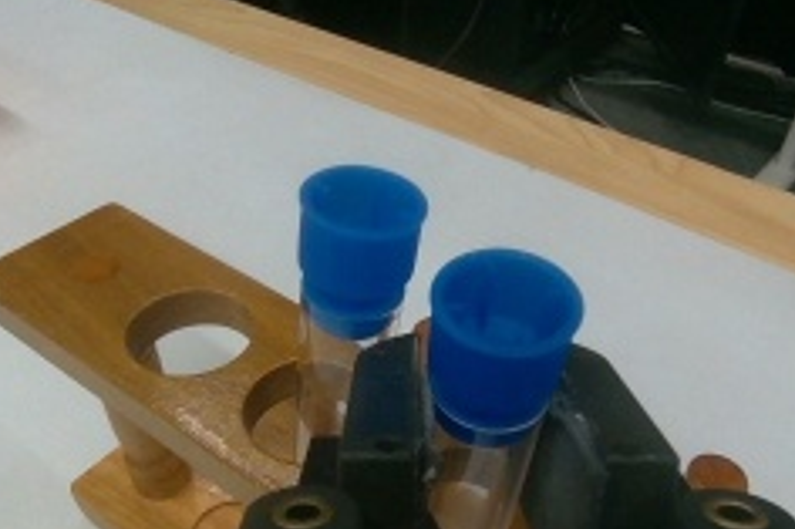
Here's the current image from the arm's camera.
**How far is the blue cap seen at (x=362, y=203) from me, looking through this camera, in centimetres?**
About 9.3 cm from the camera.

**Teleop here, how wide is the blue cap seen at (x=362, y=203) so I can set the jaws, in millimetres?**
Just about 14 mm.

